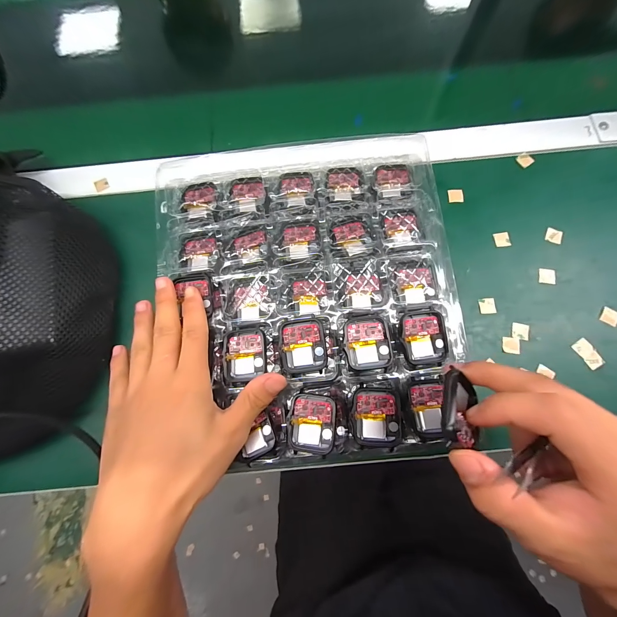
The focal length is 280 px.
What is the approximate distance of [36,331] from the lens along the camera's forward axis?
0.725 ft

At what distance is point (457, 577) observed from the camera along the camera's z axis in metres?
0.299

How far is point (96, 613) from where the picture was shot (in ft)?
0.577

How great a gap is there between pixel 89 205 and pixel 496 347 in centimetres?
42.1

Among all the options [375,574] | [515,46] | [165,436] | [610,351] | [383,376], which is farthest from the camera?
[515,46]

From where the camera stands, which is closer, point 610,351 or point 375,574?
point 610,351

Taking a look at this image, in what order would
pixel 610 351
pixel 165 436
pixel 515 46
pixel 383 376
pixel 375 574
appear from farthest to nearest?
pixel 515 46 > pixel 375 574 > pixel 610 351 > pixel 383 376 > pixel 165 436

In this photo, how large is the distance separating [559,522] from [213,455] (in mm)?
195

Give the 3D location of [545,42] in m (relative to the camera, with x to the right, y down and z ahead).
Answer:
(0.796, -0.893, 0.949)

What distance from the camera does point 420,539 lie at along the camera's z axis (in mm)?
325

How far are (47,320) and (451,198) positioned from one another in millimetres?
396

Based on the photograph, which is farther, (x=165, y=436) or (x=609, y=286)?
(x=609, y=286)

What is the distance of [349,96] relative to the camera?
864 mm

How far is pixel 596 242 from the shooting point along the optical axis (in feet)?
0.947

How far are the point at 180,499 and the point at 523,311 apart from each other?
12.96 inches

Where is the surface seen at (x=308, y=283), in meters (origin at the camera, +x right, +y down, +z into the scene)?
(0.000, -0.023, 0.251)

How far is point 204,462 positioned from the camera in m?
0.189

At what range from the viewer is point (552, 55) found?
3.121 feet

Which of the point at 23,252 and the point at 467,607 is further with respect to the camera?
the point at 467,607

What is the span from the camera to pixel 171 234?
0.891ft

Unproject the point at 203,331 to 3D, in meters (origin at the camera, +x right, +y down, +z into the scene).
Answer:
(-0.088, 0.019, 0.235)

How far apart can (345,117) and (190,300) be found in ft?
3.054
